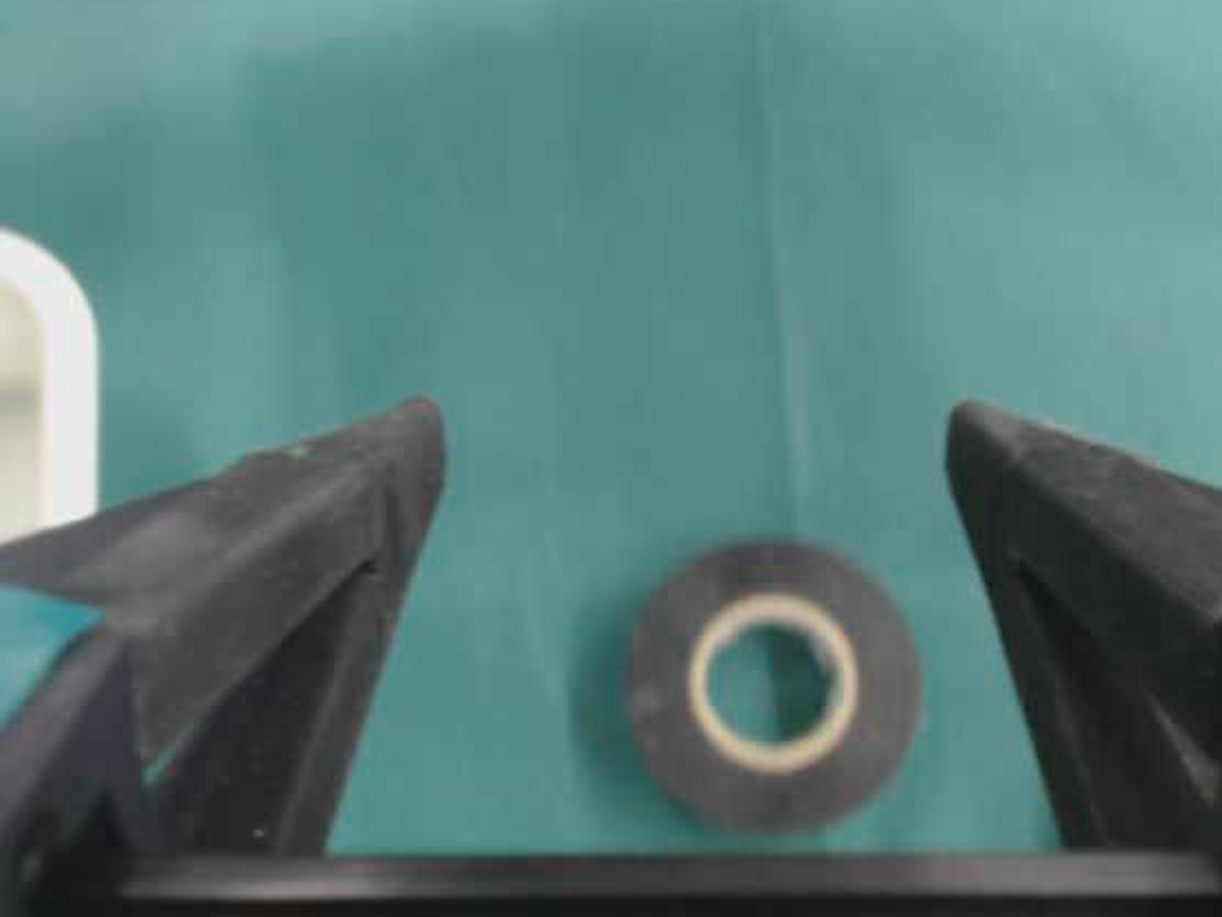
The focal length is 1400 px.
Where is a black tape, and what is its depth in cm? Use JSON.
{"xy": [739, 797], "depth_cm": 30.4}
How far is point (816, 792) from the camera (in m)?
0.305
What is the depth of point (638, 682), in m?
0.312
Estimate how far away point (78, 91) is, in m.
0.372
